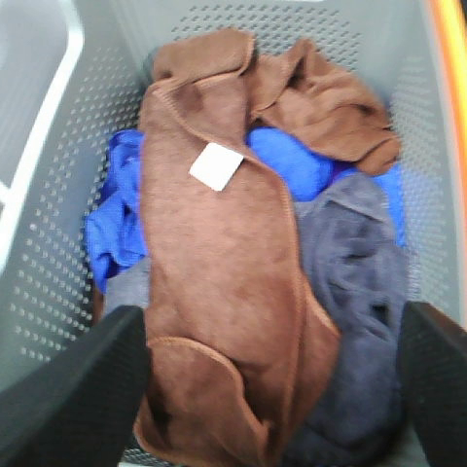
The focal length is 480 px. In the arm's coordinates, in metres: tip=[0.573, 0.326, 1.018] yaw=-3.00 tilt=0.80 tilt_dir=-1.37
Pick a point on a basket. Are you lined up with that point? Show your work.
Basket: at (50, 244)
Going straight down, the gripper lands at: (280, 395)
Offset right in the picture: about -0.154 m
Offset up in the picture: about 0.095 m
Picture right, in the arm's axes = (cos(yaw), sin(yaw)) = (cos(-3.00), sin(-3.00)) = (-0.990, -0.141)
Picture up, in the arm's axes = (-sin(yaw), cos(yaw)) = (0.141, -0.990)
Move = offset right * picture right + offset up * picture up = -0.154 * (-0.990, -0.141) + 0.095 * (0.141, -0.990) = (0.166, -0.072) m
Target = tip + move = (0.573, 0.326) + (0.166, -0.072) = (0.739, 0.254) m
Distance to move = sqrt(0.166^2 + (-0.072)^2) = 0.181 m
Lined up (within 0.02 m)? 0.181 >= 0.02, so no
